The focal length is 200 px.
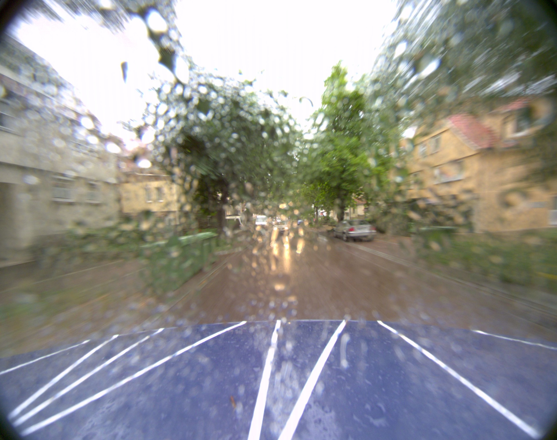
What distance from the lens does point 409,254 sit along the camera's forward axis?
8.04m

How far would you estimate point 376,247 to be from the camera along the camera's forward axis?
33.7 ft

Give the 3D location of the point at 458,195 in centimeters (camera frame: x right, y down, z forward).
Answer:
(1135, -167, 1237)

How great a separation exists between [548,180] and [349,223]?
28.2ft

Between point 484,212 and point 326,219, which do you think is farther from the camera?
point 326,219

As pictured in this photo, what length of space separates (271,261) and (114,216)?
37.0 feet

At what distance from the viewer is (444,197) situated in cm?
1302

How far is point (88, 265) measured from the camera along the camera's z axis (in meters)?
7.78

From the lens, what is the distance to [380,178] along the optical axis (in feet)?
39.9

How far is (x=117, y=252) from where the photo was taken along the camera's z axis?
8.56 meters

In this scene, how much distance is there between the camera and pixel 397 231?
47.8 ft

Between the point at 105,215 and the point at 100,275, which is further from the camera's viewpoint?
the point at 105,215

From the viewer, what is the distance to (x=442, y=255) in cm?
548

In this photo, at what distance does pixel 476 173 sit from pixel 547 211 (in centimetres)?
490

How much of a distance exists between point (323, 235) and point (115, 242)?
1537 cm

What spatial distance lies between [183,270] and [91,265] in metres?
6.07

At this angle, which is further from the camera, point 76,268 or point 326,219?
point 326,219

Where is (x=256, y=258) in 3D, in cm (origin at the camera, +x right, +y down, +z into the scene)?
(-98, 157, 836)

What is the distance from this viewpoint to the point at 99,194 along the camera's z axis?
37.9ft

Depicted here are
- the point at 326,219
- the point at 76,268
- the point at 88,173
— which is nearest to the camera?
the point at 76,268

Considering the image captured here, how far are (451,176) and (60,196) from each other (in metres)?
24.0

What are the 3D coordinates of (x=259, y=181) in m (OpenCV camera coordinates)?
(-2.09, -4.13, 19.82)

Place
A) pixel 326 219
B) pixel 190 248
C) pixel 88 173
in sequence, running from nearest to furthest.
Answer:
pixel 190 248, pixel 88 173, pixel 326 219
